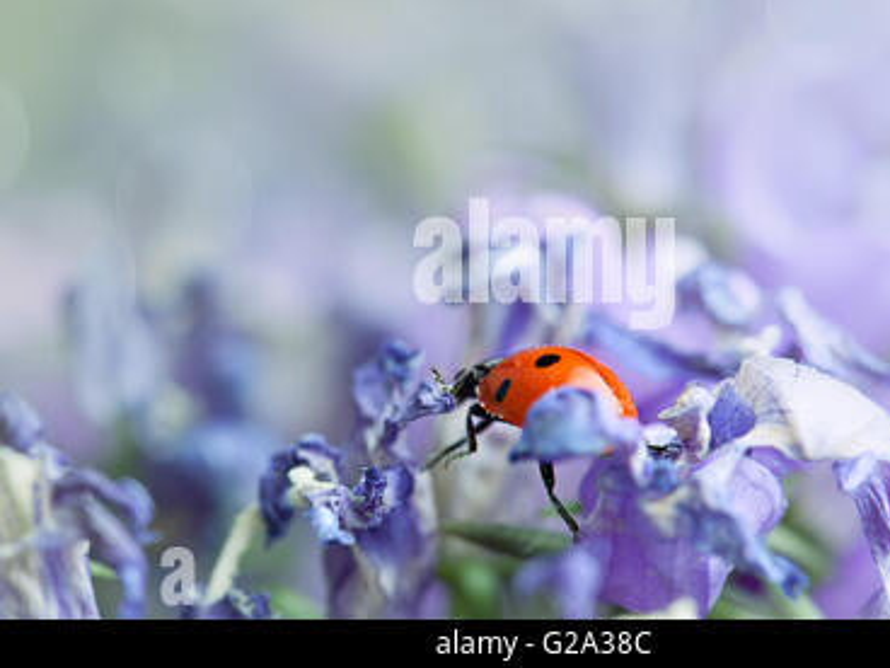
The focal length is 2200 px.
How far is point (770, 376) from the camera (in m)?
0.086
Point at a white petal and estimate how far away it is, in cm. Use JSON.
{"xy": [821, 417], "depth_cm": 8.4}
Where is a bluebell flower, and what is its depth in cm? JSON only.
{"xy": [368, 504], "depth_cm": 8.7}
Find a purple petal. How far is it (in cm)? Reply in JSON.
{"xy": [571, 427], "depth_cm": 8.0}
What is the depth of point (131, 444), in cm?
11.0
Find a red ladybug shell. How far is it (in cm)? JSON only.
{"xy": [545, 378], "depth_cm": 8.6}
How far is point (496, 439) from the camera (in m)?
0.101
